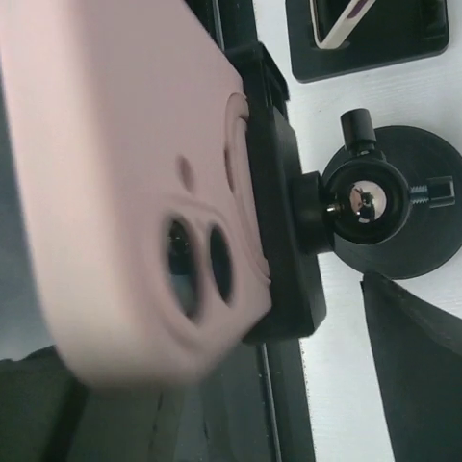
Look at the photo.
How far is it from the fingertips to the pink phone located at (127,119)? Tell me briefly. 4.1 inches away.
Tell me whether the jaws would still fall short of the dark holder located at (399,31) once pushed 20 inches along their axis. Nope.
Which direction and how far sideways to align the fingertips with the dark holder located at (399,31)? Tell me briefly. Best guess: 3.3 inches to the right.
